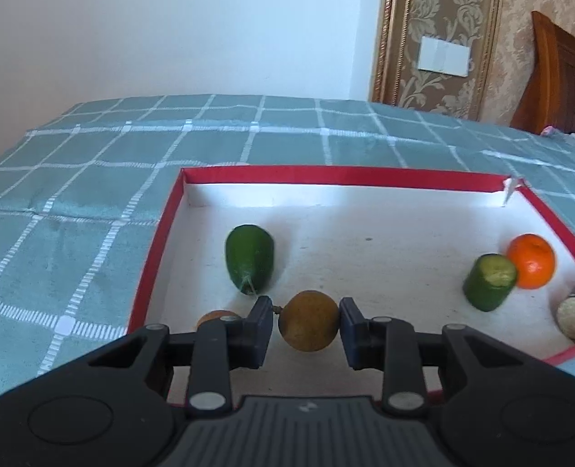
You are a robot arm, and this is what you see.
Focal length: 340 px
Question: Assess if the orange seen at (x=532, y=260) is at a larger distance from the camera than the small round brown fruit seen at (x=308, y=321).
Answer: yep

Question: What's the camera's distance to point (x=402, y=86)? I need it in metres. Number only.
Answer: 0.744

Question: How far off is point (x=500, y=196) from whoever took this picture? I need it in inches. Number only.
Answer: 11.3

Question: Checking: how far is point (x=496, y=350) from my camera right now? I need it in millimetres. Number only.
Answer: 74

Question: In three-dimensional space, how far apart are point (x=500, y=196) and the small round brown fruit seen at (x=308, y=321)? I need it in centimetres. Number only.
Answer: 26.3

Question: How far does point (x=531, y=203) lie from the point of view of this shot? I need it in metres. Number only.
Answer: 0.259

